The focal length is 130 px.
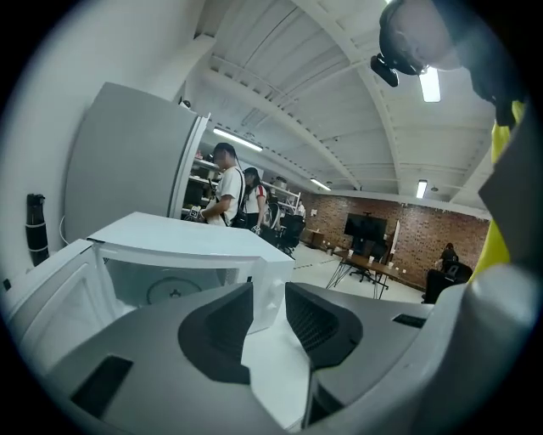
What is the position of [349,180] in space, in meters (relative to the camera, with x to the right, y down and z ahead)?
(2.612, -1.255, 3.805)

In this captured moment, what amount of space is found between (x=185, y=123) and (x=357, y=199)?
213.77 inches

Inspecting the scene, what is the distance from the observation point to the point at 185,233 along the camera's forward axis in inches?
11.64

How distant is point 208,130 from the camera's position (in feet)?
9.380

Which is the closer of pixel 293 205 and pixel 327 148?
pixel 327 148

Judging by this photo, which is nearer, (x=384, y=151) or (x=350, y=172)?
(x=384, y=151)

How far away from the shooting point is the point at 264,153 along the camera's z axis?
373.0cm

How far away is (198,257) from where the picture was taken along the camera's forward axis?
8.52 inches

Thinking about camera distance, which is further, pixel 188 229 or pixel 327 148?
pixel 327 148

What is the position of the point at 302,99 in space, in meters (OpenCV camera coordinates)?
(0.489, -1.871, 1.575)

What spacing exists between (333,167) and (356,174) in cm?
81.8

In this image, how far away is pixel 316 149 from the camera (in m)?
2.687

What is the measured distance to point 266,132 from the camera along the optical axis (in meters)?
2.780

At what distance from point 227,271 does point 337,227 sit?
17.390 feet

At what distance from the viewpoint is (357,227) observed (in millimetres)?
3683

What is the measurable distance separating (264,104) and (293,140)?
1319 millimetres

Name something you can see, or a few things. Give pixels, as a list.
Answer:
- grey cabinet (137, 161)

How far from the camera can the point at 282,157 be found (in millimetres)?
4018
